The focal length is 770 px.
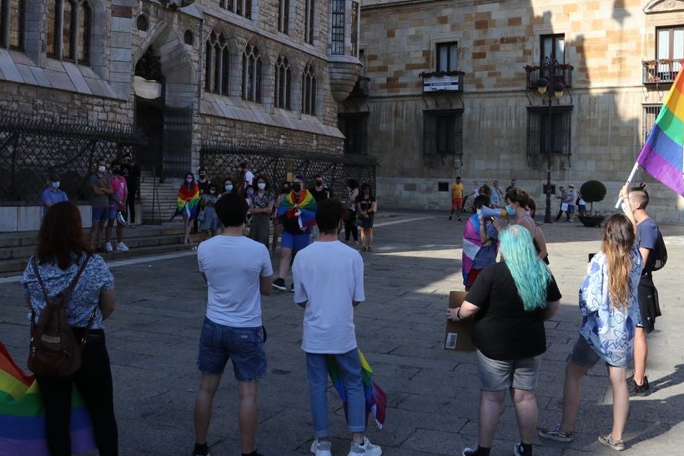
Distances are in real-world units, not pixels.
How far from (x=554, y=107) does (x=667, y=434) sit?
32483 millimetres

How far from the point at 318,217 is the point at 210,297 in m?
0.81

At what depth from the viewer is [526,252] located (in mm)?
4655

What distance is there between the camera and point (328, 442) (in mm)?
4761

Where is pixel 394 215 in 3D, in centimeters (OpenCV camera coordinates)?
(224, -54, 3312)

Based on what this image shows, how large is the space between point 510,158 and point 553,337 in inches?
1154

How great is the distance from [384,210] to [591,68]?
37.3 ft

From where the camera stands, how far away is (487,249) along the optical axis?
7.80m

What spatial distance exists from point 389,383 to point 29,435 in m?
3.33

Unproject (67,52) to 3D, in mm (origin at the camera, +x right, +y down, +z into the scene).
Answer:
(-7174, -4599, 19509)

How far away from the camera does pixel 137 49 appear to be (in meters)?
21.3

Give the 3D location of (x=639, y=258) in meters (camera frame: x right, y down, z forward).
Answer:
(2.03, 0.20, 5.47)

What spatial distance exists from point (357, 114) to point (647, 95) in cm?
1395

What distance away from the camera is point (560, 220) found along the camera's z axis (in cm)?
3393

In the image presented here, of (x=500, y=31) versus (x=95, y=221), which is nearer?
(x=95, y=221)

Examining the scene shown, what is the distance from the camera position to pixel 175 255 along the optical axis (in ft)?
51.3

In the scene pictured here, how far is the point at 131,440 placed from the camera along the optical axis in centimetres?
493

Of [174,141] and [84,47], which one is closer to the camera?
[84,47]

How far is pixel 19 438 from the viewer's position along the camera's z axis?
4097 millimetres

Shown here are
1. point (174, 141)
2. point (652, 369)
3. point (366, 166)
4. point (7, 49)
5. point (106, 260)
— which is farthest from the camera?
point (366, 166)

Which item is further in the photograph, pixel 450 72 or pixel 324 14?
pixel 450 72

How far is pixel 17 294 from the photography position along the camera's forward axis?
10.0 metres

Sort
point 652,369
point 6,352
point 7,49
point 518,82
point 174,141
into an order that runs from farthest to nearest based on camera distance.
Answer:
point 518,82, point 174,141, point 7,49, point 652,369, point 6,352
